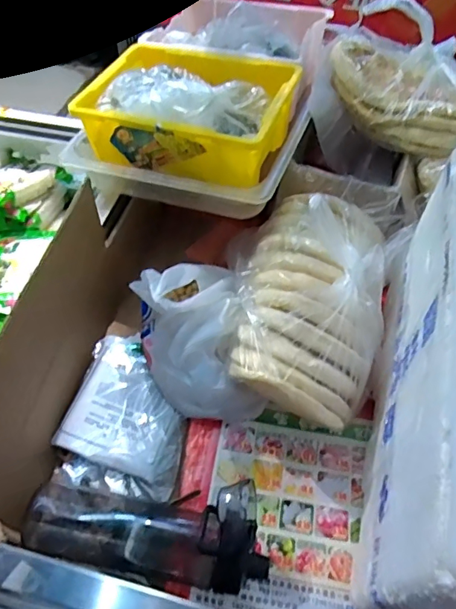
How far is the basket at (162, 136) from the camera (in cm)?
69.9
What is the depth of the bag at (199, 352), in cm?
62.8
